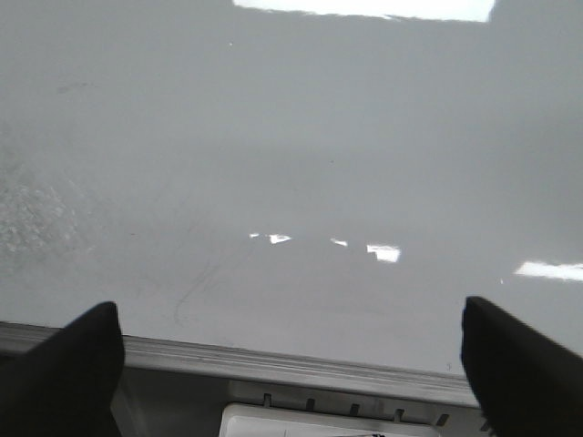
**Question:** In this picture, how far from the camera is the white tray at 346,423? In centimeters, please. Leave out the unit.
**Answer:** 41.8

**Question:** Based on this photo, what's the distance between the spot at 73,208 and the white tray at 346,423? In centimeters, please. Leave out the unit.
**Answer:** 30.4

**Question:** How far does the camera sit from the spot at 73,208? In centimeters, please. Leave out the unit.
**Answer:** 30.2

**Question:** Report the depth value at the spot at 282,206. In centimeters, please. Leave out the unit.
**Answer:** 29.4

